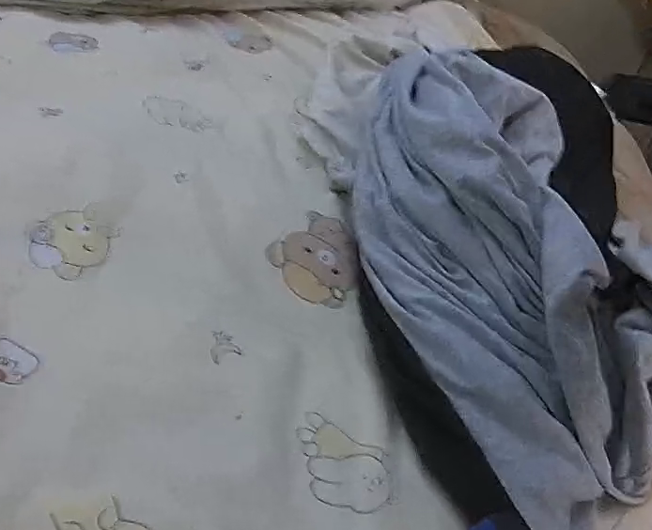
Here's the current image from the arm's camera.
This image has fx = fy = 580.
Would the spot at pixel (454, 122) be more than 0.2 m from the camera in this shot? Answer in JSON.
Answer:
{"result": true}
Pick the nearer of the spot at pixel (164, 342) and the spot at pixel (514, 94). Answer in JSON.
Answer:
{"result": "spot at pixel (164, 342)"}
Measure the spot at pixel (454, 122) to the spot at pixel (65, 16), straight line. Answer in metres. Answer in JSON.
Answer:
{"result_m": 0.407}
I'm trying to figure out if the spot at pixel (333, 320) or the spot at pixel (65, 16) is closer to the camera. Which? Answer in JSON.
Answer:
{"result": "spot at pixel (333, 320)"}
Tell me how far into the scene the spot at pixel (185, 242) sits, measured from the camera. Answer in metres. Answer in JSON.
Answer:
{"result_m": 0.314}
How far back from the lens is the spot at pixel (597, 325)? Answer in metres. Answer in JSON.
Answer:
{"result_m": 0.304}
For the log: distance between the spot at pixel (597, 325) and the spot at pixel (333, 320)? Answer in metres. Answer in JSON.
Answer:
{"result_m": 0.151}
